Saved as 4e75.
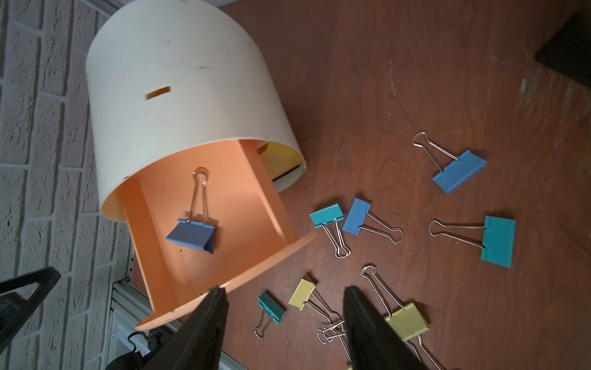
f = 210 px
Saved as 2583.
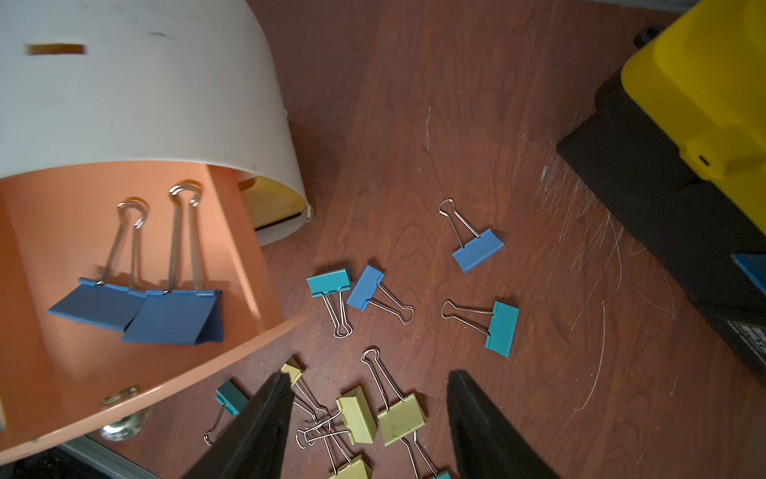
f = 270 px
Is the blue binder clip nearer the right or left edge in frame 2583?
Left.
